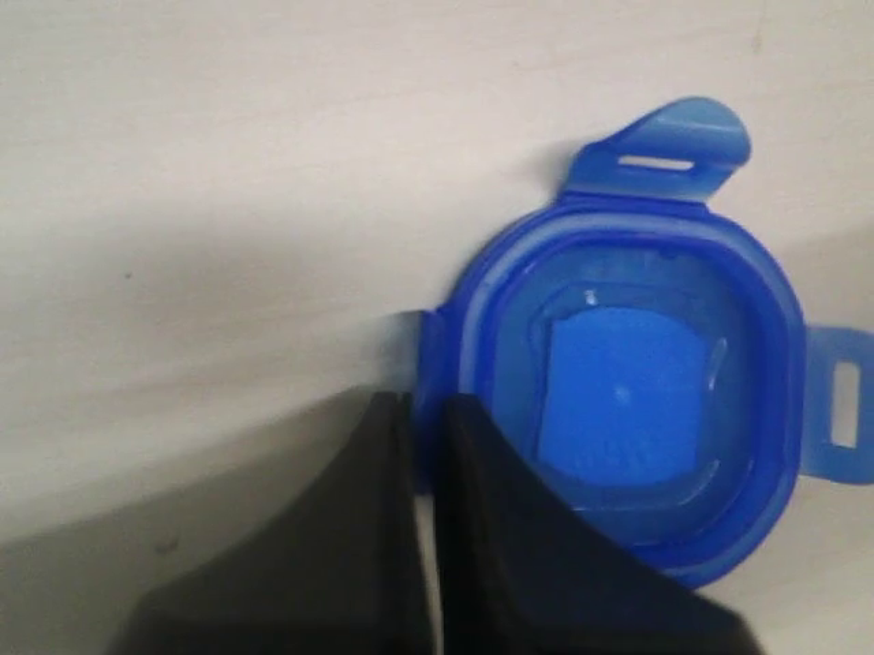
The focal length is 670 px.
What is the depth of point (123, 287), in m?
0.121
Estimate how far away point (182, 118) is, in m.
0.123
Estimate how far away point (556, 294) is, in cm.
14.0
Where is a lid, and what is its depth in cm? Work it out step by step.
Location: (623, 330)
Endpoints: (492, 243), (801, 390)
Apparent size = sqrt((801 - 492)^2 + (390 - 243)^2) = 342 px
Real size: about 7.7 cm
Depth = focal length * real size / apparent size = 670 * 7.7 / 342 = 15.1 cm
